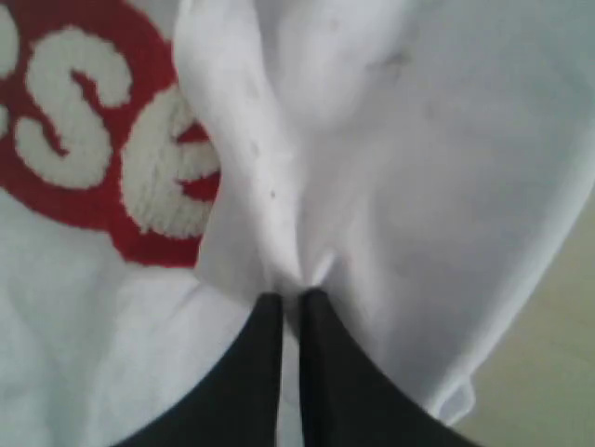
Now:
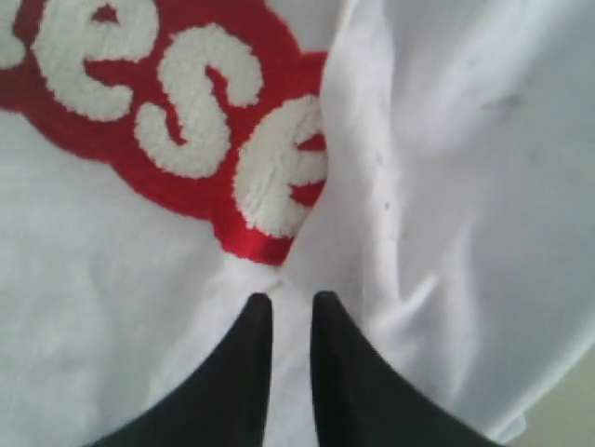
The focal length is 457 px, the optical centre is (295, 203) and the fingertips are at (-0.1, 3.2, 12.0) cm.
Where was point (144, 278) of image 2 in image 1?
[59, 299]
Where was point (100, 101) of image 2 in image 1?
out of view
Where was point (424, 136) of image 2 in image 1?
[312, 109]
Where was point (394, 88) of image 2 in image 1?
[267, 63]
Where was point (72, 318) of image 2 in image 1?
[3, 347]
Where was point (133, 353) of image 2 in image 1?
[65, 375]
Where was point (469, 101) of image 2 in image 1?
[348, 67]
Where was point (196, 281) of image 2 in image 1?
[107, 295]
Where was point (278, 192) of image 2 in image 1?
[166, 191]
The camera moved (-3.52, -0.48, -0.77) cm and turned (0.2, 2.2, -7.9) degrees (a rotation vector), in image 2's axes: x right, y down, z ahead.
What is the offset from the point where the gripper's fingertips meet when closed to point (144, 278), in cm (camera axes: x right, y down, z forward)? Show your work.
In image 1: (59, 299)
Lens distortion: small
With the camera's turn undone = (59, 299) rotated by (-0.2, -2.2, 7.9) degrees = (25, 267)
Shift in x = 25 - 144 = -119 px
Pixels from centre = 25 - 295 = -270 px
Depth = (focal length * move right - pixels from centre * move ahead) / shift = (457 * (-3.52) - (-270) * (-0.77)) / (-119) = (-1608.64 - 207.9) / (-119) = -1816.54 / (-119) = 15.3 cm
Right of the camera = (x - centre x) * depth / focal length = (144 - 295) * 15.3 / 457 = -5.1 cm
Down from the camera = (y - centre y) * depth / focal length = (278 - 203) * 15.3 / 457 = 2.5 cm
Offset = (right, down, depth) - fingertips = (-5.1, 2.5, 15.3) - (-0.1, 3.2, 12.0) = (-5.0, -0.7, 3.3) cm
If I closed now, would that point be between the fingertips? no
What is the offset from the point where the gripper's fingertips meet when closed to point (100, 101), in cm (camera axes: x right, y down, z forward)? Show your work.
In image 1: out of view, so can't triangulate
Depth: about 14.2 cm
Right of the camera = (x - centre x) * depth / focal length = (100 - 295) * 14.2 / 457 = -6.1 cm
Down from the camera = (y - centre y) * depth / focal length = (101 - 203) * 14.2 / 457 = -3.2 cm
Offset = (right, down, depth) - fingertips = (-6.1, -3.2, 14.2) - (-0.1, 3.2, 12.0) = (-6.0, -6.4, 2.2) cm
If I closed now, would that point be between the fingertips? no
